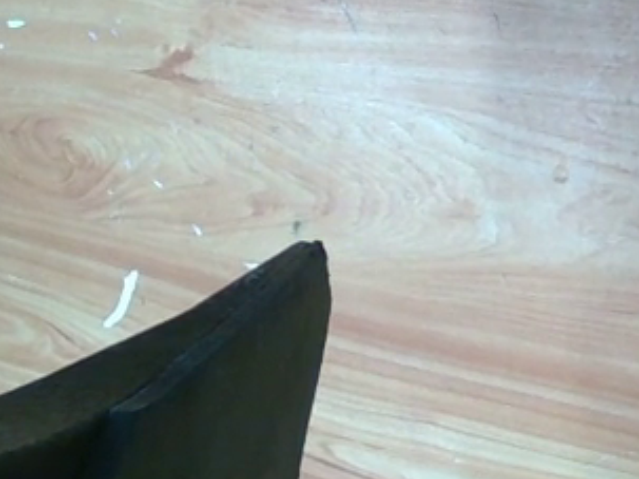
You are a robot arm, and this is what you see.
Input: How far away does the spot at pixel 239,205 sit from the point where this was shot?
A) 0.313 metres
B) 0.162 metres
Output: A
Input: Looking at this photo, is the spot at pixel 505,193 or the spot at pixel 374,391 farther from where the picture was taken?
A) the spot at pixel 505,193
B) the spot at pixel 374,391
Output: B
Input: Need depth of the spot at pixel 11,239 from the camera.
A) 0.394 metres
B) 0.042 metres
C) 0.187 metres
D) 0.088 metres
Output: A
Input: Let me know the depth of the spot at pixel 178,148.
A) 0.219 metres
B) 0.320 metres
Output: B
